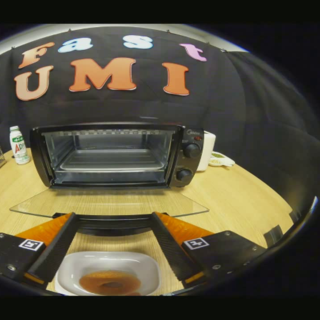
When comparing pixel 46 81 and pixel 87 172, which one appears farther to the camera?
pixel 46 81

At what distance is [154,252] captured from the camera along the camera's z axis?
0.190 m

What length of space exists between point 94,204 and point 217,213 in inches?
11.39

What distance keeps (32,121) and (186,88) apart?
0.981m

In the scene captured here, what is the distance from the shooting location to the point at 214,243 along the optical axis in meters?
0.078

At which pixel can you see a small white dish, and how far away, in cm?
(222, 160), 64.8 cm

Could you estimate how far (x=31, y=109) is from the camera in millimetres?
566

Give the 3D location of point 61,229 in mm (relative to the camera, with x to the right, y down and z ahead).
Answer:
(-76, 68, 86)

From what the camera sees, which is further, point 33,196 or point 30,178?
point 30,178

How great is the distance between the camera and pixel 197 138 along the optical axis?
31.0cm

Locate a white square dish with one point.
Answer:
(88, 266)

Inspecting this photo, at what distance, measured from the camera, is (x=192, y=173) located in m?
0.341

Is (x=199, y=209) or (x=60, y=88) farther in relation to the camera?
(x=60, y=88)

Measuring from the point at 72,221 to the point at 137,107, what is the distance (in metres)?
0.760

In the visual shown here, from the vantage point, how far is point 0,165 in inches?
12.38

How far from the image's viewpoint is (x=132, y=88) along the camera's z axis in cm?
69.7

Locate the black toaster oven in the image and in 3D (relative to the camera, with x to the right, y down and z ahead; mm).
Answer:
(115,154), at (-127, -21, 407)

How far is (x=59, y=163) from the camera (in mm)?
289

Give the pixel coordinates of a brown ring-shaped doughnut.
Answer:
[110, 282]

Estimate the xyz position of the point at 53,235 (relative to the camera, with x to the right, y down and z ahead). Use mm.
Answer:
(-76, 68, 74)

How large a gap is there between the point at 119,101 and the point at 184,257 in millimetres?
810

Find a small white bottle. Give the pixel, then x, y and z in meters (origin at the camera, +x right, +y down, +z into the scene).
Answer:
(18, 145), at (-0.521, -0.075, 0.353)
